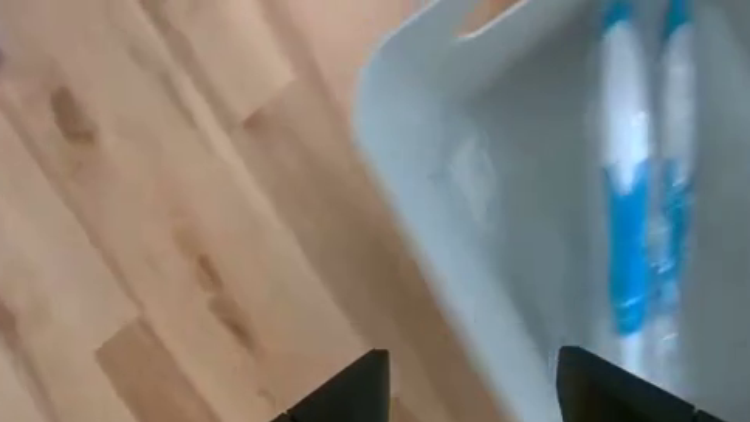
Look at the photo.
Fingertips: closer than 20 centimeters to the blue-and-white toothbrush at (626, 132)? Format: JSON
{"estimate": true}
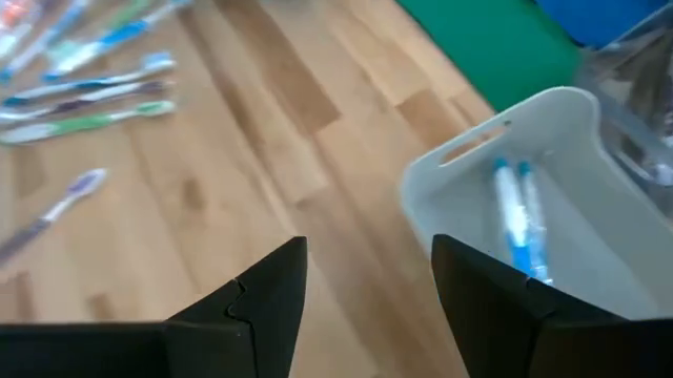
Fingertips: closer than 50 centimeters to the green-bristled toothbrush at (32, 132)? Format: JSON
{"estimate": true}
